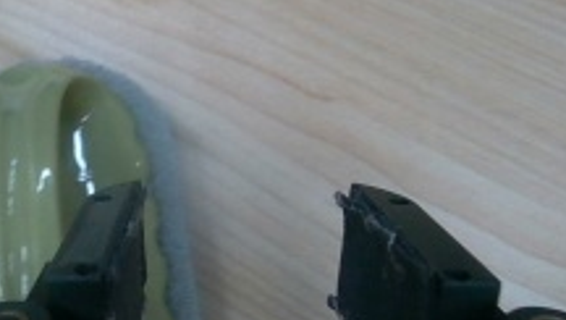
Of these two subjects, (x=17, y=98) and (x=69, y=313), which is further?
(x=17, y=98)

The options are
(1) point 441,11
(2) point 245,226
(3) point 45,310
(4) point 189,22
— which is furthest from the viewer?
(1) point 441,11

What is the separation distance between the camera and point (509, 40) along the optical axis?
0.791 feet

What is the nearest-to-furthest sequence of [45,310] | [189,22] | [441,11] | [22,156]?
[45,310] → [22,156] → [189,22] → [441,11]

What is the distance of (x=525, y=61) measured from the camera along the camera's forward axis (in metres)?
0.238

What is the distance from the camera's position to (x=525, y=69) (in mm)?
237

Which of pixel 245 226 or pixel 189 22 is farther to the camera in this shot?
pixel 189 22

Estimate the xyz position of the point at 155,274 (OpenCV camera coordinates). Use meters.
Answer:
(-0.035, 0.032, 0.154)

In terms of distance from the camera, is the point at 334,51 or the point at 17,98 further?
the point at 334,51

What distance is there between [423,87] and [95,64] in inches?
4.79

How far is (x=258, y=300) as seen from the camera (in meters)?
0.182

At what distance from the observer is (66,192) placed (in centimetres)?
13.7

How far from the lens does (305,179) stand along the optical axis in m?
0.202

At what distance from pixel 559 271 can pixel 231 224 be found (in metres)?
0.112

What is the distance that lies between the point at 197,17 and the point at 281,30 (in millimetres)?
32

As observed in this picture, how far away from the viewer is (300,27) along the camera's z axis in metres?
0.226

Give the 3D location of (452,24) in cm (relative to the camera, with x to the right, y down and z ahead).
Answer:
(6.4, -5.2, 23.9)

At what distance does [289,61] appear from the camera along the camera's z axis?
219 millimetres

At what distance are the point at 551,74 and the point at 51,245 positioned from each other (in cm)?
19.7

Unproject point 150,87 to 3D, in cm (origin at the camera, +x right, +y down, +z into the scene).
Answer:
(-4.8, -2.6, 20.4)

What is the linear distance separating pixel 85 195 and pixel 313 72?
0.104m

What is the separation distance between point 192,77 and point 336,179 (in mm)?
64

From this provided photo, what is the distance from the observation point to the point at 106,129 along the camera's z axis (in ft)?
0.533
